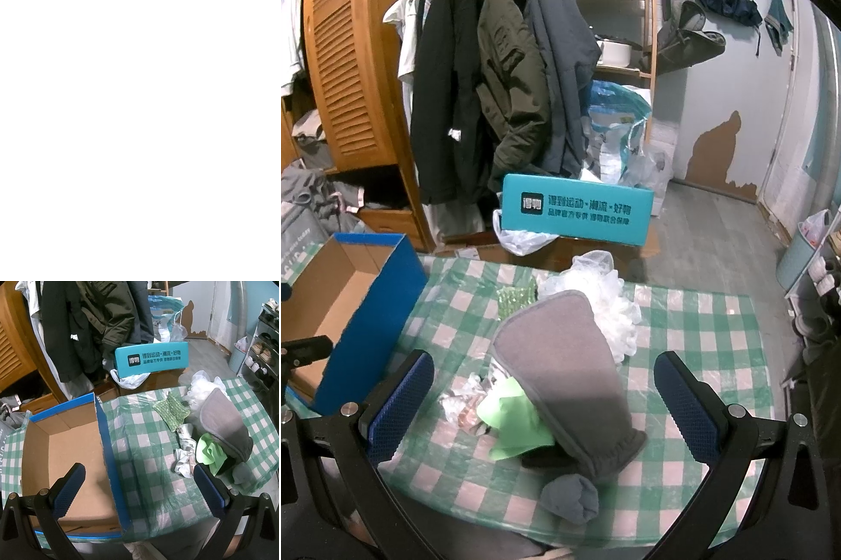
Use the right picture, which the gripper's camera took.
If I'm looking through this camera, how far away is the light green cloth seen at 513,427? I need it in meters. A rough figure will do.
Approx. 0.26 metres
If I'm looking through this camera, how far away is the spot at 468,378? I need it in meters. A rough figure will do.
Approx. 0.32 metres
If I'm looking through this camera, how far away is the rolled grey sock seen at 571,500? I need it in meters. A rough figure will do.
Approx. 0.20 metres
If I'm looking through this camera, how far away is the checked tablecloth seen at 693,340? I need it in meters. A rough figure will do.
Approx. 0.38 metres
